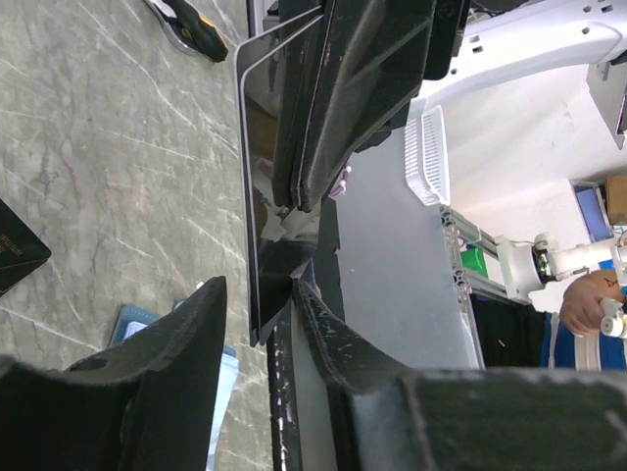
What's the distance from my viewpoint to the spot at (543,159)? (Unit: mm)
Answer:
approx. 1923 mm
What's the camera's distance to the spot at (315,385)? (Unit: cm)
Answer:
approx. 6.8 cm
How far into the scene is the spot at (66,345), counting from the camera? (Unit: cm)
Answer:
approx. 24.5 cm
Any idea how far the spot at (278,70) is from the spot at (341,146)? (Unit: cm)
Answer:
approx. 3.5 cm
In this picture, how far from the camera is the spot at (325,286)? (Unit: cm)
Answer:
approx. 47.4 cm
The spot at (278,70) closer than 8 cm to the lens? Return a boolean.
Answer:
false
